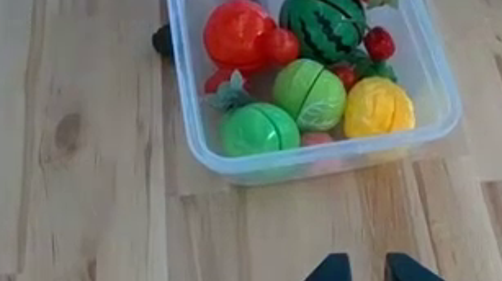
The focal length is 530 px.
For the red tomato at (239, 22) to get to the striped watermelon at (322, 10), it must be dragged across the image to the right.
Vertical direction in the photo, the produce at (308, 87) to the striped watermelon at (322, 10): up.
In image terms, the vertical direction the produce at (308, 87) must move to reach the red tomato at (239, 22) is up.
